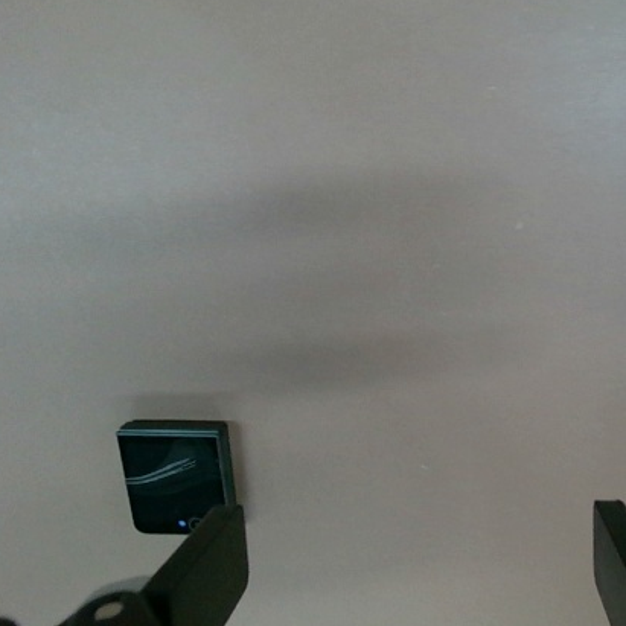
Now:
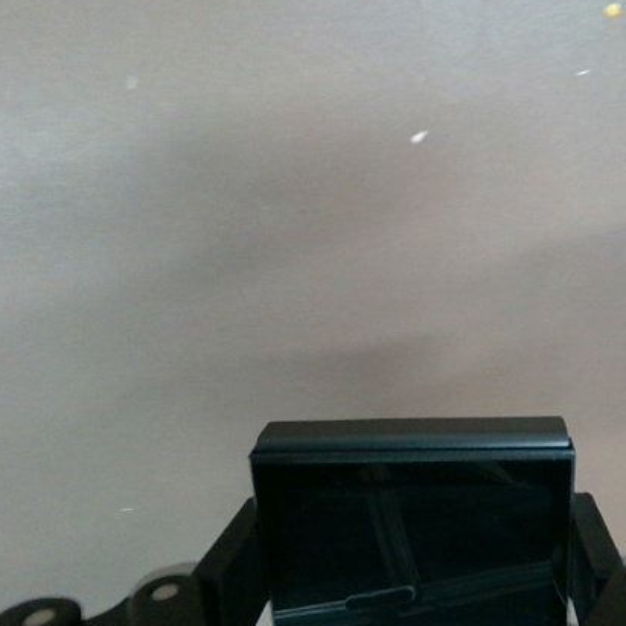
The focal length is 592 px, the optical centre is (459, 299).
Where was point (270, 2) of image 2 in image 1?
[613, 200]
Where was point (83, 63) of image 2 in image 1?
[506, 213]
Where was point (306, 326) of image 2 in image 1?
[577, 375]
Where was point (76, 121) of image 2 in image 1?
[492, 241]
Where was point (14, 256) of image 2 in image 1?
[430, 305]
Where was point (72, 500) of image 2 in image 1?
[402, 454]
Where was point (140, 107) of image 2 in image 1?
[528, 240]
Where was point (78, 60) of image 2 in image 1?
[505, 212]
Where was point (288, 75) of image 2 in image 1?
[611, 237]
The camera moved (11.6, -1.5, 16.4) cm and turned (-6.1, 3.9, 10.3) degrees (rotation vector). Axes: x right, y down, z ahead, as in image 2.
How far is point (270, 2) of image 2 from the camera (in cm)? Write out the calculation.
Same point in image 1: (613, 200)
Lens distortion: small
Without the rotation = (613, 200) rotated by (6.1, -3.9, -10.3) degrees = (548, 113)
Parallax in x = 548 - 270 = 278 px
Pixels from centre = 548 - 459 = 89 px
Depth = (focal length · move right - pixels from centre · move ahead) / parallax = (592 · 11.6 - 89 · 16.4) / 278 = (6867.2 - 1459.6) / 278 = 5407.6 / 278 = 19.5 cm
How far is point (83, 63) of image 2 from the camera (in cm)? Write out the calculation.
Same point in image 1: (506, 213)
Lens distortion: small
Without the rotation = (506, 213) rotated by (6.1, -3.9, -10.3) degrees = (444, 144)
Parallax in x = 444 - 83 = 361 px
Pixels from centre = 444 - 459 = -15 px
Depth = (focal length · move right - pixels from centre · move ahead) / parallax = (592 · 11.6 - (-15) · 16.4) / 361 = (6867.2 - (-246)) / 361 = 7113.2 / 361 = 19.7 cm
